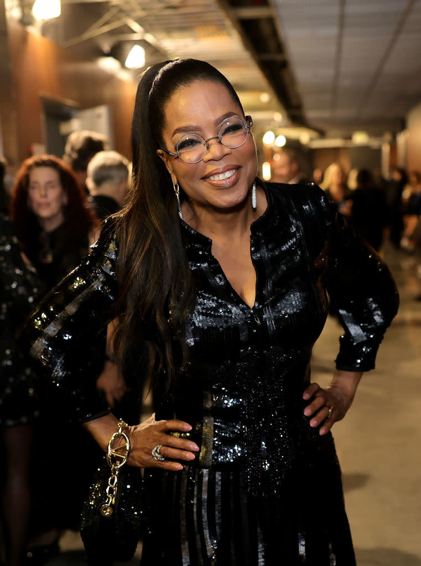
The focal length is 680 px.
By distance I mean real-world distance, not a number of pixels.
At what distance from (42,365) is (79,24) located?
732 cm

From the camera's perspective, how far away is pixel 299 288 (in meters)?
1.41

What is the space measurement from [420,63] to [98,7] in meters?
5.44

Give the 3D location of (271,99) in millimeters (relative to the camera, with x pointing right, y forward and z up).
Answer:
(1356, 15016, 4061)

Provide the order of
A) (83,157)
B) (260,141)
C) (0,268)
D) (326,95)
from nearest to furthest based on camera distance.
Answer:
1. (0,268)
2. (83,157)
3. (326,95)
4. (260,141)

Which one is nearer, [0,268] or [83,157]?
[0,268]

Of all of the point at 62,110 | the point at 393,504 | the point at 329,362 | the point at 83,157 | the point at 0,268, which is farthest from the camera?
the point at 62,110

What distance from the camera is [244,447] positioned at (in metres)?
1.38

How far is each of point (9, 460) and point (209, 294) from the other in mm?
1682

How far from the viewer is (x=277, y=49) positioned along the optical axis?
10.2 meters

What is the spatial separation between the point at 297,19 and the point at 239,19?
35.9 inches

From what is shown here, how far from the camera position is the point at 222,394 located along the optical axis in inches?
54.2

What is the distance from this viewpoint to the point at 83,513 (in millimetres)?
1431

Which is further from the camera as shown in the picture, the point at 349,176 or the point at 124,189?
the point at 349,176

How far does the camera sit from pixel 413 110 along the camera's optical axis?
56.5ft

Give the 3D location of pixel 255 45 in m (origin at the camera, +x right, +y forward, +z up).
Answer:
(0.66, 9.95, 3.48)

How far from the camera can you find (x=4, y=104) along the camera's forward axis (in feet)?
18.6

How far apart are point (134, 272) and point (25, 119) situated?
18.1ft

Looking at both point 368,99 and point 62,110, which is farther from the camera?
point 368,99

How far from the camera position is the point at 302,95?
14.7m

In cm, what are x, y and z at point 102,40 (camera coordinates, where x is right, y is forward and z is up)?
(-138, 868, 310)

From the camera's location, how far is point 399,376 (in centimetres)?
558

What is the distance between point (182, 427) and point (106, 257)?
38 centimetres
